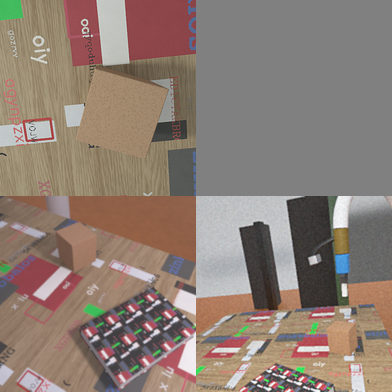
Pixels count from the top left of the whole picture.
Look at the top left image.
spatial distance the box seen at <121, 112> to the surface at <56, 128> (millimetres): 122
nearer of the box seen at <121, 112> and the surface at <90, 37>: box seen at <121, 112>
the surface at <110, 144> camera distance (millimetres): 218
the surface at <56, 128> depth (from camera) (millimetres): 303
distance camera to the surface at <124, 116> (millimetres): 213
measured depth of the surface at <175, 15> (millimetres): 277
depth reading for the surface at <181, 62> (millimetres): 287
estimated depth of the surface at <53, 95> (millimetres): 295
